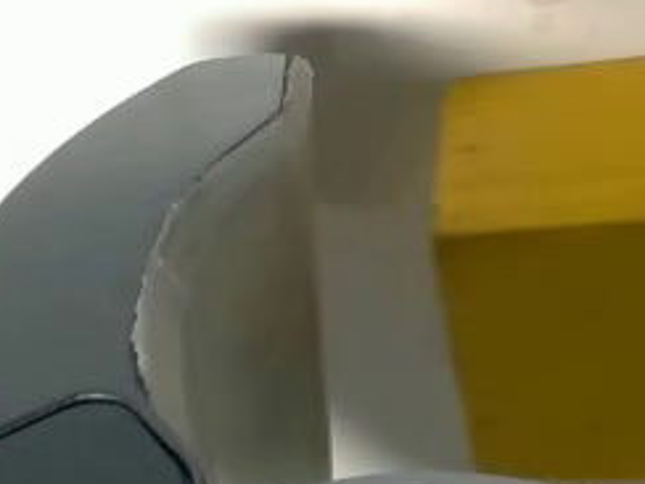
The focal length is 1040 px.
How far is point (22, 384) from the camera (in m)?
0.076
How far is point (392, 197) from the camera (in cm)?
16.1
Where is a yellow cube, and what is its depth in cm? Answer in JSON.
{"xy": [622, 255], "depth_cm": 11.2}
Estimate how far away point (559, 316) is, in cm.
11.6
